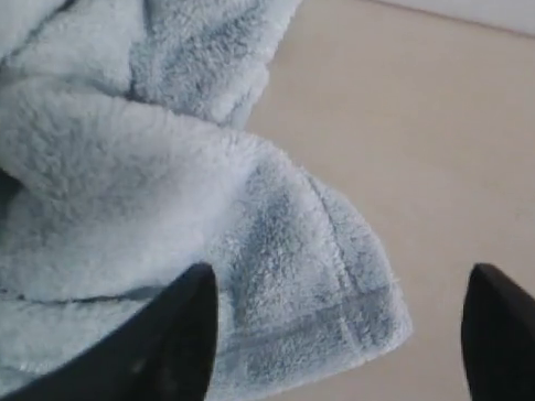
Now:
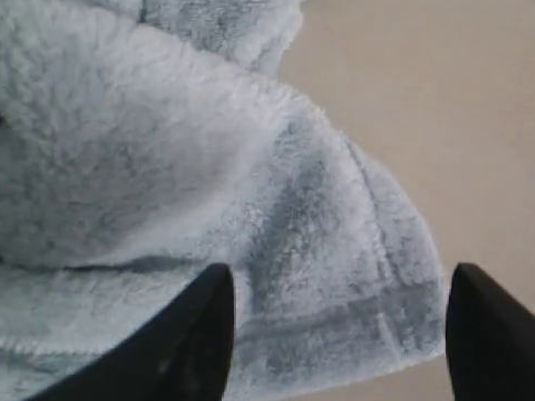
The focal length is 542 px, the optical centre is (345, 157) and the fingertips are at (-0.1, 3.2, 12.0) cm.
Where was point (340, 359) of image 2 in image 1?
[309, 360]
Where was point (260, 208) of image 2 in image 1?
[237, 238]
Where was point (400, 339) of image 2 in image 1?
[359, 338]
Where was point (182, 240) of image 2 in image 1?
[171, 270]
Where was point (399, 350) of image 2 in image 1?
[359, 347]
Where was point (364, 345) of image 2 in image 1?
[329, 346]
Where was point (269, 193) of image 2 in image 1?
[244, 225]
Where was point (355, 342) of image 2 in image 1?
[321, 344]
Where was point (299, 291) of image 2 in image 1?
[273, 305]
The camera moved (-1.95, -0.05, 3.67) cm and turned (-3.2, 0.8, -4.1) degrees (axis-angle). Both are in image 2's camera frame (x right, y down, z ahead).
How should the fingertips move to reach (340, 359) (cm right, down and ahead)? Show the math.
Match in image 1: (309, 360)
Lens distortion: small
With the camera's turn undone = (309, 360) rotated by (3.2, -0.8, 4.1) degrees = (289, 323)
Shift in x = 289 − 340 = -51 px
Pixels from centre = 289 − 345 = -56 px
Depth = (focal length × move right − pixels from centre × move ahead) ÷ shift = (542 × (-1.95) − (-56) × 3.67) ÷ (-51) = (-1056.9 − (-205.52)) ÷ (-51) = -851.38 ÷ (-51) = 16.7 cm
Right of the camera = (x − centre x) × depth ÷ focal length = (340 − 345) × 16.7 ÷ 542 = -0.2 cm
Down from the camera = (y − centre y) × depth ÷ focal length = (359 − 157) × 16.7 ÷ 542 = 6.2 cm
Offset = (right, down, depth) − fingertips = (-0.2, 6.2, 16.7) − (-0.1, 3.2, 12.0) = (-0.1, 3.0, 4.7) cm
Between the fingers? no
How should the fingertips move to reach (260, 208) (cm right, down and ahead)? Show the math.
Match in image 1: (237, 238)
Lens distortion: small
With the camera's turn undone = (237, 238) rotated by (3.2, -0.8, 4.1) degrees = (225, 199)
Shift in x = 225 − 260 = -35 px
Pixels from centre = 225 − 345 = -120 px
Depth = (focal length × move right − pixels from centre × move ahead) ÷ shift = (542 × (-1.95) − (-120) × 3.67) ÷ (-35) = (-1056.9 − (-440.4)) ÷ (-35) = -616.5 ÷ (-35) = 17.6 cm
Right of the camera = (x − centre x) × depth ÷ focal length = (260 − 345) × 17.6 ÷ 542 = -2.8 cm
Down from the camera = (y − centre y) × depth ÷ focal length = (208 − 157) × 17.6 ÷ 542 = 1.7 cm
Offset = (right, down, depth) − fingertips = (-2.8, 1.7, 17.6) − (-0.1, 3.2, 12.0) = (-2.7, -1.5, 5.6) cm
Between the fingers? no
